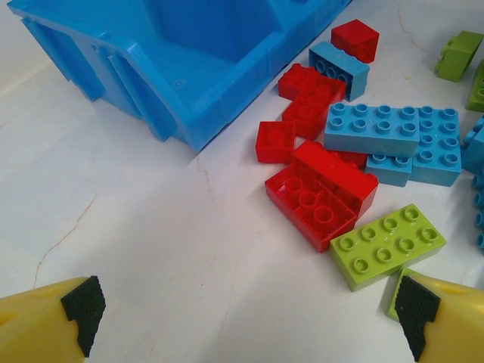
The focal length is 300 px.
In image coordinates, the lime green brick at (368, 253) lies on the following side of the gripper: right.
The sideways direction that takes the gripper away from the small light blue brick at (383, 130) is left.
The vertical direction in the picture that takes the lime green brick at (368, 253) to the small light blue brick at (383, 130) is up.
